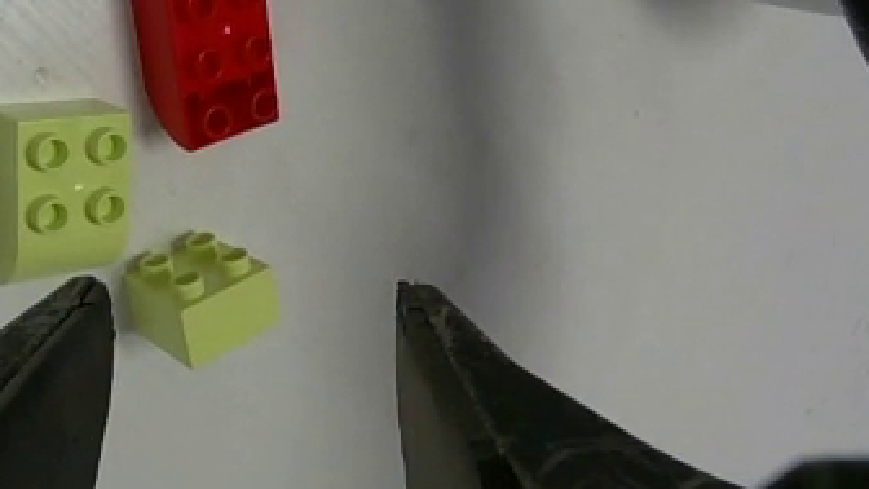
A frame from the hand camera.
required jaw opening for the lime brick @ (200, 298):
4.1 centimeters
